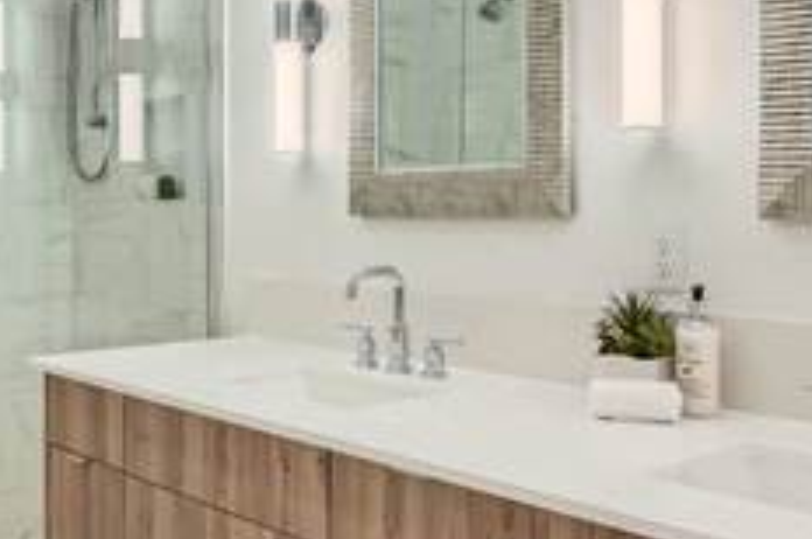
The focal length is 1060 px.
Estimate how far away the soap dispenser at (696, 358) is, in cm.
160.0
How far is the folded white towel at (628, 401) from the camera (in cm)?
156.7
